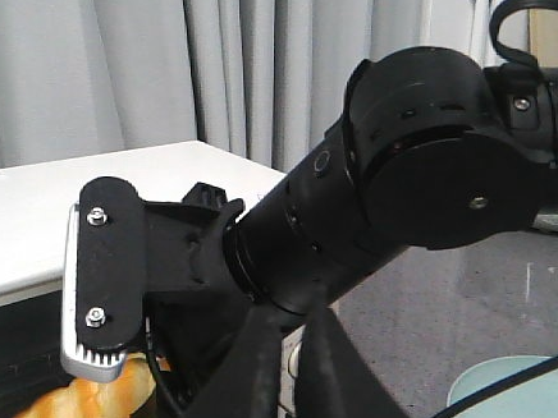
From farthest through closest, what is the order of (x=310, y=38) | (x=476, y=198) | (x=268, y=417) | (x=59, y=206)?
1. (x=310, y=38)
2. (x=59, y=206)
3. (x=476, y=198)
4. (x=268, y=417)

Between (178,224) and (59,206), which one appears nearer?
(178,224)

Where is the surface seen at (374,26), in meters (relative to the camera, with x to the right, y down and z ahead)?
(0.146, -0.279, 0.948)

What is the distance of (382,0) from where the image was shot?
0.942 metres

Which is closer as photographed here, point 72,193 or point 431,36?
point 72,193

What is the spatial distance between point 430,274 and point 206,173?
38.9 cm

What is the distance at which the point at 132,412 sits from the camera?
36.5 centimetres

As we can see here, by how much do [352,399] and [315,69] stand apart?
0.858 meters

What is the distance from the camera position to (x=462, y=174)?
0.194 meters

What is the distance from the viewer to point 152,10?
0.720 metres

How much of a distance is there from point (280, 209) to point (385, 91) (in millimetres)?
65

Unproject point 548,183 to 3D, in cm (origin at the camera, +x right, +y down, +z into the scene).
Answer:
(8.5, -0.8, 19.9)

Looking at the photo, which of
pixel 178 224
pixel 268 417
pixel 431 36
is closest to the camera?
pixel 268 417

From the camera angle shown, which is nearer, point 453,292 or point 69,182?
point 69,182

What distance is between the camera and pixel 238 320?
0.266 m

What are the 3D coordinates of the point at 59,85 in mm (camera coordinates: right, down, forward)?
(-223, -126, 643)

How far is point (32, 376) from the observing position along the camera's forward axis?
51.7 cm

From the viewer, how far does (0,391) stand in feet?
1.626

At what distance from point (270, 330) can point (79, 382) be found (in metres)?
0.320

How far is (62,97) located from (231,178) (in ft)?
0.857

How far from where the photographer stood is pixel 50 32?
623mm

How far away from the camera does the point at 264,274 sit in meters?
0.259

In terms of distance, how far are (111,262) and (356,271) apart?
0.299ft
